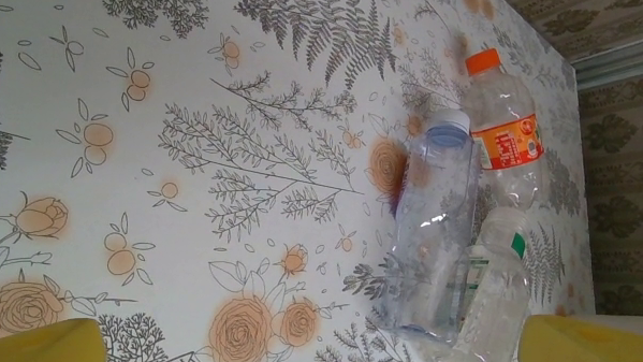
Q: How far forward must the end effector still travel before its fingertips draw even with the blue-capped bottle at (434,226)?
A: 19.9 cm.
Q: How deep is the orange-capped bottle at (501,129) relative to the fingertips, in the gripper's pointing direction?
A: 30.6 cm.
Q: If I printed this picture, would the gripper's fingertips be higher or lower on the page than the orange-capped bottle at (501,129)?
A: Lower.
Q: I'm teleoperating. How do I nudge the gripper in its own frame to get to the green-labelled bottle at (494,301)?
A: Right by 14.3 cm / down by 14.7 cm / forward by 17.7 cm.
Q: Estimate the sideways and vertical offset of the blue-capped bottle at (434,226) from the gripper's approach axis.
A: Right by 9.6 cm / down by 9.4 cm.
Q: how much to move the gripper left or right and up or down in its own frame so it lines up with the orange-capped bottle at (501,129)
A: Right by 18.4 cm / down by 5.4 cm.
